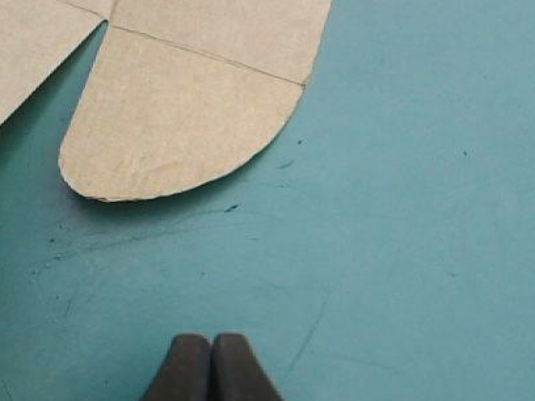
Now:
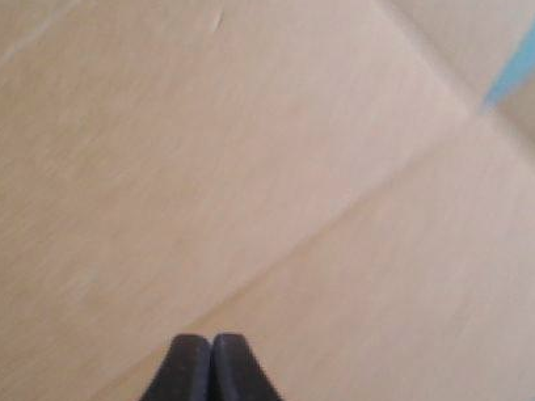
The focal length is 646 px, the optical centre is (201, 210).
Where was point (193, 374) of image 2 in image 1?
on the gripper
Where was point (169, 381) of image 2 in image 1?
on the gripper
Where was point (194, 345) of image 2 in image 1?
on the gripper
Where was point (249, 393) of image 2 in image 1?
on the gripper
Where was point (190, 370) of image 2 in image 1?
on the gripper
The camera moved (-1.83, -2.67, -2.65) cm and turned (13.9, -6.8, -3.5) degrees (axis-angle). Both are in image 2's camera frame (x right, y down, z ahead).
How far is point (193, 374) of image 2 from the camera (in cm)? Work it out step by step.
Same point in image 1: it moves with the camera, so can't triangulate
Depth ≈ 10.1 cm
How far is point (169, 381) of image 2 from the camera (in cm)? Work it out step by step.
Same point in image 1: it moves with the camera, so can't triangulate
Depth ≈ 9.8 cm
